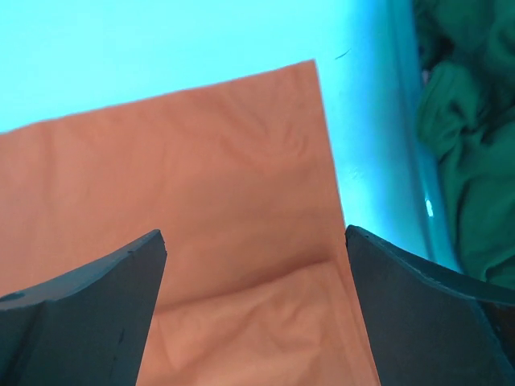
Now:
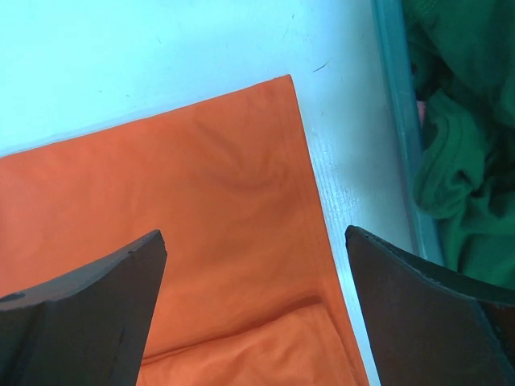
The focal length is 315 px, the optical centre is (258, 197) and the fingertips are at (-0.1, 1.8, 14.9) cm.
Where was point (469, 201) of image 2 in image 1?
[465, 138]
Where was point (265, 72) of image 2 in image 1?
[293, 57]
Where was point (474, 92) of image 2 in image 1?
[468, 50]
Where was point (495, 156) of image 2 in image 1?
[487, 109]
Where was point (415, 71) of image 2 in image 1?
[423, 50]
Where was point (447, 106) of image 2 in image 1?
[446, 65]
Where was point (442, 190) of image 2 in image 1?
[438, 120]
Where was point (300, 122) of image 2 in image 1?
[321, 99]
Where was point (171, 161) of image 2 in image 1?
[204, 128]
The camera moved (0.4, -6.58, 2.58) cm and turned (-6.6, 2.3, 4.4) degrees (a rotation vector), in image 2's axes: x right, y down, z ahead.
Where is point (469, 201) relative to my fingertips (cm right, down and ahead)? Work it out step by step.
In image 1: (465, 138)
Lens distortion: small
With the camera's turn undone = (465, 138) rotated by (6.6, -2.3, -4.4) degrees = (447, 86)
Parallax in y = 86 - 201 = -115 px
Pixels from centre = 86 - 197 = -111 px
Depth = (focal length * move down - pixels from centre * move ahead) / parallax = (315 * (-6.58) - (-111) * 2.58) / (-115) = (-2072.7 - (-286.38)) / (-115) = -1786.32 / (-115) = 15.5 cm
Right of the camera = (x - centre x) * depth / focal length = (469 - 258) * 15.5 / 315 = 10.4 cm
Down from the camera = (y - centre y) * depth / focal length = (201 - 197) * 15.5 / 315 = 0.2 cm
Offset = (right, down, depth) - fingertips = (10.4, 0.2, 15.5) - (-0.1, 1.8, 14.9) = (10.5, -1.6, 0.6) cm
If I closed now, would that point be between the fingertips? no
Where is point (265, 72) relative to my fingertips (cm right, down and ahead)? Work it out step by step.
In image 1: (293, 57)
Lens distortion: small
With the camera's turn undone = (293, 57) rotated by (6.6, -2.3, -4.4) degrees = (269, 10)
Parallax in y = 10 - 72 = -62 px
Pixels from centre = 10 - 197 = -187 px
Depth = (focal length * move down - pixels from centre * move ahead) / parallax = (315 * (-6.58) - (-187) * 2.58) / (-62) = (-2072.7 - (-482.46)) / (-62) = -1590.24 / (-62) = 25.6 cm
Right of the camera = (x - centre x) * depth / focal length = (265 - 258) * 25.6 / 315 = 0.6 cm
Down from the camera = (y - centre y) * depth / focal length = (72 - 197) * 25.6 / 315 = -10.2 cm
Offset = (right, down, depth) - fingertips = (0.6, -10.2, 25.6) - (-0.1, 1.8, 14.9) = (0.7, -12.0, 10.7) cm
If I closed now, would that point be between the fingertips? no
